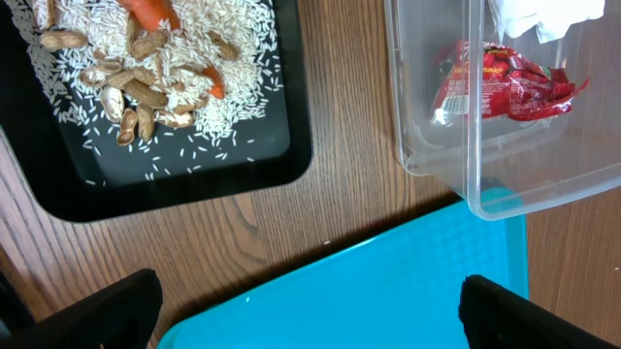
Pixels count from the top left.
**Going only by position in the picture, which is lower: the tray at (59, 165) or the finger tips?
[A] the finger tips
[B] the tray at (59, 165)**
[A]

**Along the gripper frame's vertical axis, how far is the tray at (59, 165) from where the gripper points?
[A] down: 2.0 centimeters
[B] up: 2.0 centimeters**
[A]

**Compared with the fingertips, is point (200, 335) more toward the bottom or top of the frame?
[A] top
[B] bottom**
[B]

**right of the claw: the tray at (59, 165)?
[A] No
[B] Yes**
[A]

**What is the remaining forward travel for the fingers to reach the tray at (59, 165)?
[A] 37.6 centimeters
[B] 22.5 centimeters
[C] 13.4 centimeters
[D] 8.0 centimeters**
[C]

